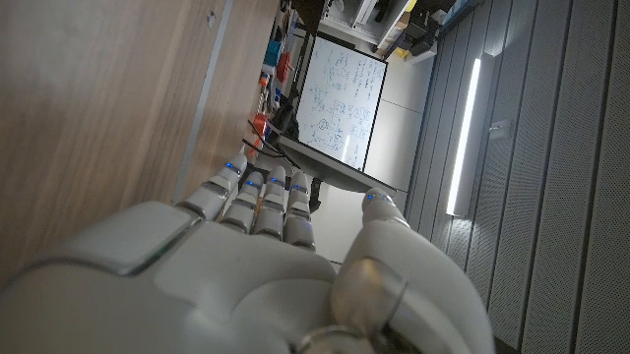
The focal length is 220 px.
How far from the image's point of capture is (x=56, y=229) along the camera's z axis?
0.398 ft

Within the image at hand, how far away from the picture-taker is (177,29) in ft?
0.597

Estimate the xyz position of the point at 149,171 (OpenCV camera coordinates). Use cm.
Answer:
(-14.2, -0.9, 19.2)

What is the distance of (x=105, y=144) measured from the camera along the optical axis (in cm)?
14.0

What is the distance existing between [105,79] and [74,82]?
1.9 centimetres

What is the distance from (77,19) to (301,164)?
1.856 ft

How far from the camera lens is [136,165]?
17.4 cm

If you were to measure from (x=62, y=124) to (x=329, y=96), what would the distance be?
2.077 meters

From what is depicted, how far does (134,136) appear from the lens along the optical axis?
16.4 centimetres

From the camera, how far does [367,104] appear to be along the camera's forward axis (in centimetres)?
209.2

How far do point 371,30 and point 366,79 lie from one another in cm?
49.5

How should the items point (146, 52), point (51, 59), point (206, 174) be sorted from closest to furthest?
point (51, 59) → point (146, 52) → point (206, 174)

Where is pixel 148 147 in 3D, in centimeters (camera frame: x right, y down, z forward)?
(-13.6, -2.7, 18.3)

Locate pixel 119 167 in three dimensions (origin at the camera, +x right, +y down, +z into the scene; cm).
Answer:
(-13.7, -1.0, 15.7)

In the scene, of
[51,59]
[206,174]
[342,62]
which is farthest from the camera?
[342,62]

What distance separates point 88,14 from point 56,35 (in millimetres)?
20

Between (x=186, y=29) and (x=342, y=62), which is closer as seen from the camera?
(x=186, y=29)

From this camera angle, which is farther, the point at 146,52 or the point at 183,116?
the point at 183,116

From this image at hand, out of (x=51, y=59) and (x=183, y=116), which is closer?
(x=51, y=59)

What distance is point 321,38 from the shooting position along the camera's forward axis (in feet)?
6.671

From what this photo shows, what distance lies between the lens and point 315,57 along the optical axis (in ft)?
6.650

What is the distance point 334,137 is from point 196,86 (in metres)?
1.866

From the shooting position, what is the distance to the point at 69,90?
0.110 m
